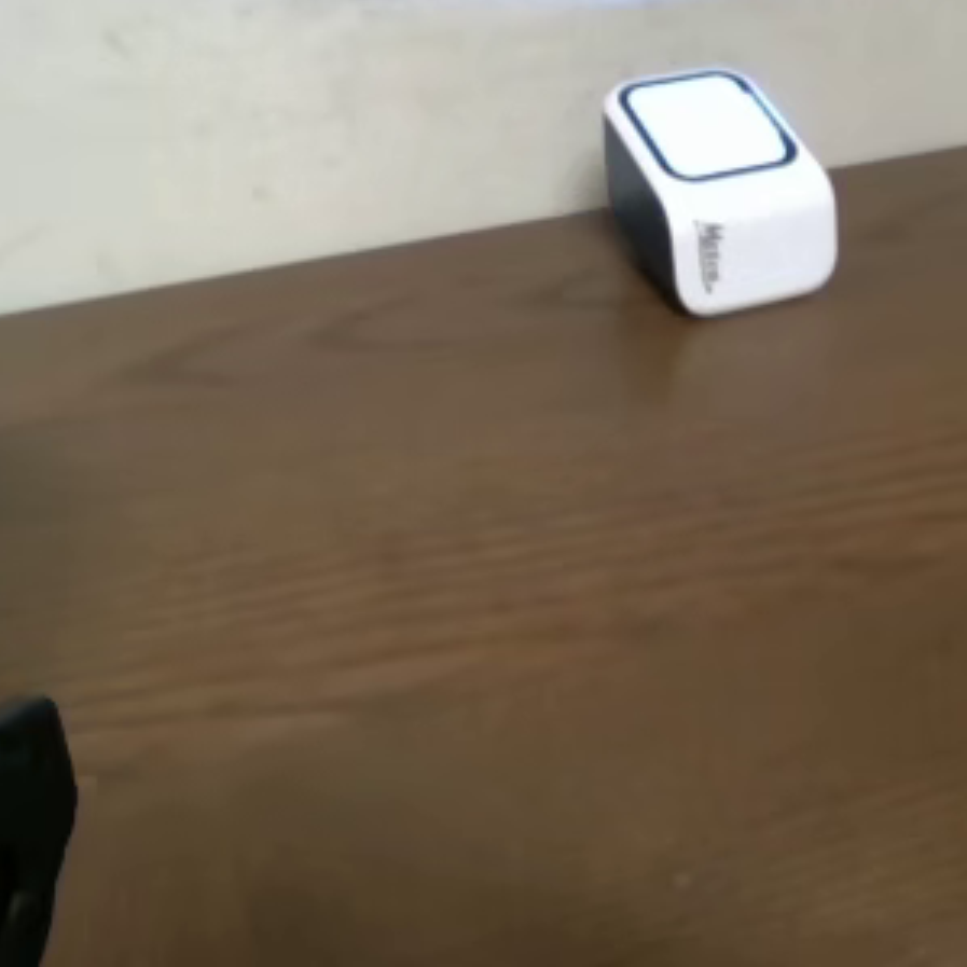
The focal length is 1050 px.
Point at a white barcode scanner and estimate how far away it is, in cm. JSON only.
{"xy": [716, 185], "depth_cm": 49.7}
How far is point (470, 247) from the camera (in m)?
0.610
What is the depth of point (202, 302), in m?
0.567
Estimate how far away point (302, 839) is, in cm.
28.2
